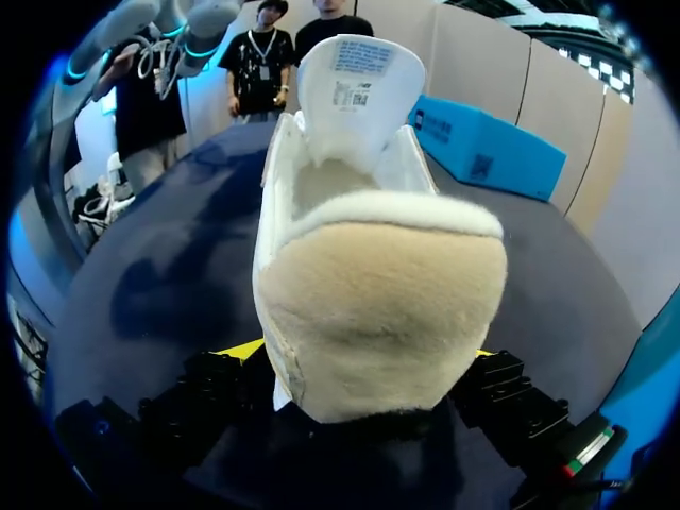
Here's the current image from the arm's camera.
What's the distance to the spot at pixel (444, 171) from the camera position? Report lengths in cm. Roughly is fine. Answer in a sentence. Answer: The spot at pixel (444, 171) has a depth from the camera of 39 cm.
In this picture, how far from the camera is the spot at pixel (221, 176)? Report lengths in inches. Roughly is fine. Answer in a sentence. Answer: Looking through the camera, the spot at pixel (221, 176) is about 12 in away.
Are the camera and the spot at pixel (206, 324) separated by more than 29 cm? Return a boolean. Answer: false
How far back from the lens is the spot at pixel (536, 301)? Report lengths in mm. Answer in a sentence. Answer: In camera coordinates, the spot at pixel (536, 301) has a depth of 171 mm.
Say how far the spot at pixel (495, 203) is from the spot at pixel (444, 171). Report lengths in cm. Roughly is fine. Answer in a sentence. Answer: The spot at pixel (444, 171) lies at a distance from the spot at pixel (495, 203) of about 12 cm.
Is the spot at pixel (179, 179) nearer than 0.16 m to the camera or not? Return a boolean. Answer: false
